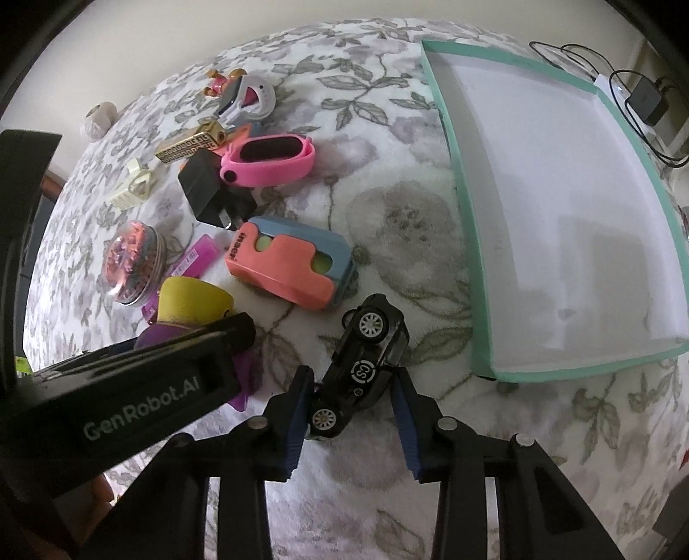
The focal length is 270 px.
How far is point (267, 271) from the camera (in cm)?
13.1
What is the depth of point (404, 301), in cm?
13.5
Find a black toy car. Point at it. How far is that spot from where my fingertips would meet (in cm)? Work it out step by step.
Where the fingertips would meet: at (351, 376), depth ≈ 12.9 cm
Black toy car: at (374, 341), depth ≈ 10.5 cm
Forward = object depth − fingertip depth = 10.5 − 12.9 = -2.4 cm
Right of the fingertips ≈ 0.9 cm
Down from the fingertips ≈ -2.1 cm
Straight-line distance = √(forward² + right² + down²) = √((-2.4)² + 0.9² + (-2.1)²) = 3.3 cm
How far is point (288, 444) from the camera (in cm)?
7.0
